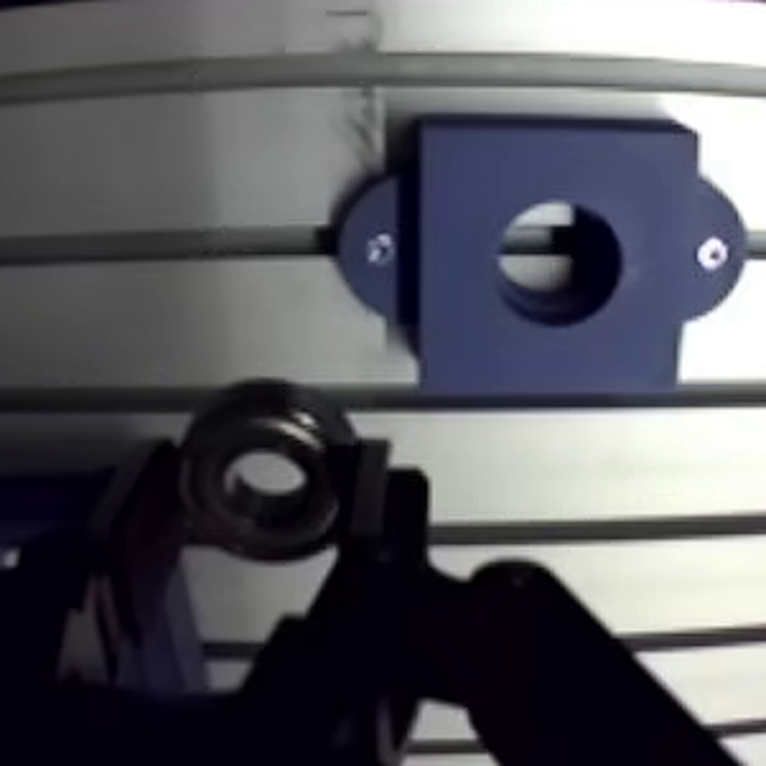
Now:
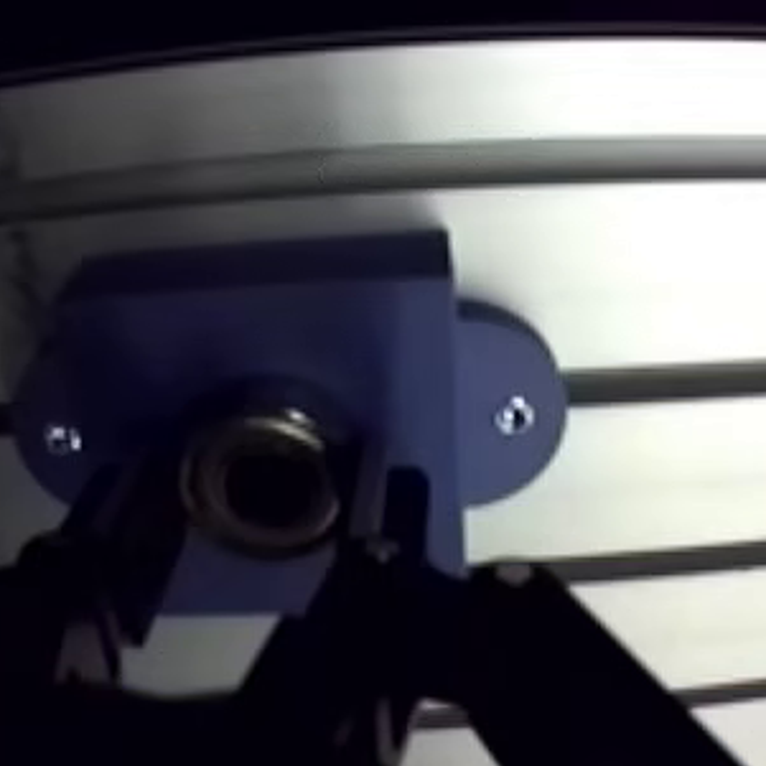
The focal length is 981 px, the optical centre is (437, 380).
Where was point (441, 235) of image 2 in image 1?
[675, 124]
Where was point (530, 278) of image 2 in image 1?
[724, 161]
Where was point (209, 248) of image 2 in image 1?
[519, 113]
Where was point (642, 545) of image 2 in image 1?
out of view
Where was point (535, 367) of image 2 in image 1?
[729, 224]
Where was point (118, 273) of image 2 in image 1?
[461, 119]
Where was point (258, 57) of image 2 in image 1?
out of view
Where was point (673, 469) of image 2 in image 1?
out of view
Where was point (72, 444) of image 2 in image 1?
[389, 254]
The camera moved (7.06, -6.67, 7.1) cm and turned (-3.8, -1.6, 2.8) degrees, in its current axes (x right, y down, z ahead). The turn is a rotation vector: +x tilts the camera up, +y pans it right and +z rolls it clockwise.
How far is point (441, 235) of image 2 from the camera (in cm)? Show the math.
Match in image 1: (675, 124)
Lens distortion: too large to triangulate
Depth by eye ≈ 18.6 cm
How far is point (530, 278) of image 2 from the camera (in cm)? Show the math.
Match in image 1: (724, 161)
Lens distortion: too large to triangulate
Depth by eye ≈ 19.6 cm
